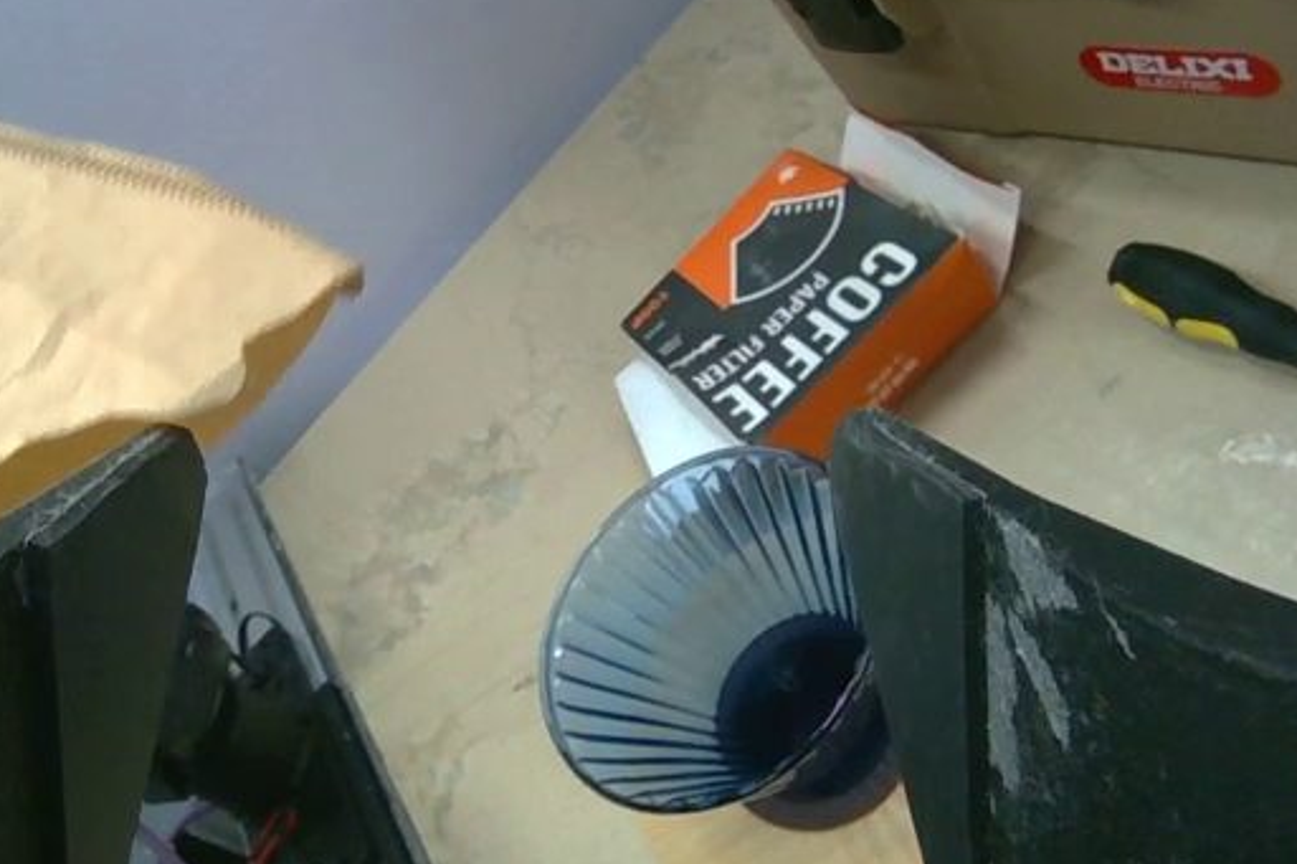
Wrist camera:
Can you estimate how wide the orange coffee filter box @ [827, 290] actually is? approx. 13.0 centimetres
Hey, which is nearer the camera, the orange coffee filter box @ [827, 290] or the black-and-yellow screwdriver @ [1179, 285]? the black-and-yellow screwdriver
